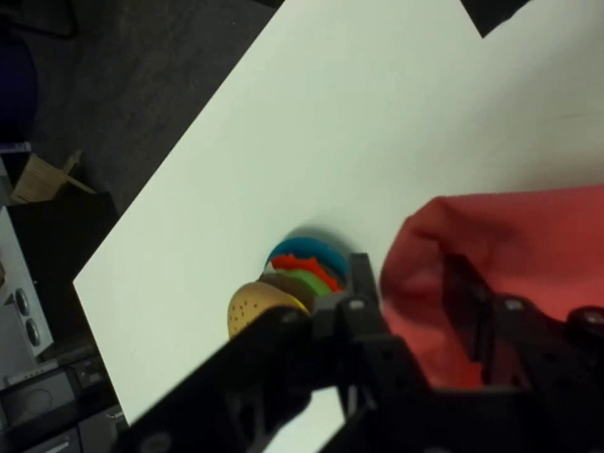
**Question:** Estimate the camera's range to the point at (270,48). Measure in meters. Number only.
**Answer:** 0.316

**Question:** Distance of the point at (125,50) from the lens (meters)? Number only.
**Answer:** 1.948

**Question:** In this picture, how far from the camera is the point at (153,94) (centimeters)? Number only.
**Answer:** 187.5

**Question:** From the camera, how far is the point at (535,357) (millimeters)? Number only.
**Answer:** 95

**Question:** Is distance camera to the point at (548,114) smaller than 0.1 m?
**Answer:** nope

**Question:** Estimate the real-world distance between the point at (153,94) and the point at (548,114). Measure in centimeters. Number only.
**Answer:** 187.3

